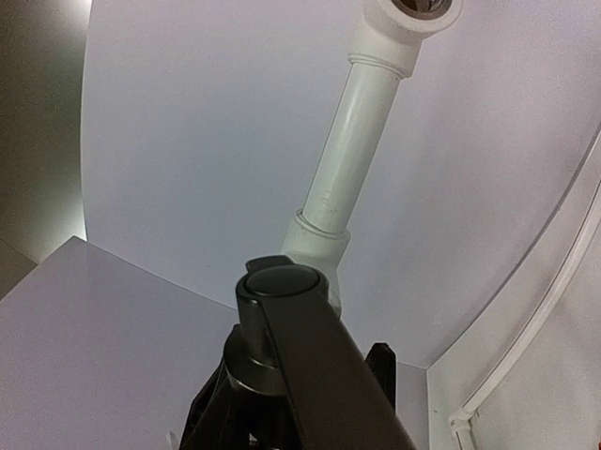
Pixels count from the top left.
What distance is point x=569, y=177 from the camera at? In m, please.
0.405
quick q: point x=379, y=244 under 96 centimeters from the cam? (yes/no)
Yes
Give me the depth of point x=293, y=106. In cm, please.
46.7
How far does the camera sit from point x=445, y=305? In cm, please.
58.9
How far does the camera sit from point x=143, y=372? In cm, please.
51.8
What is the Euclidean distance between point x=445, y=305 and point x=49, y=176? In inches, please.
41.3
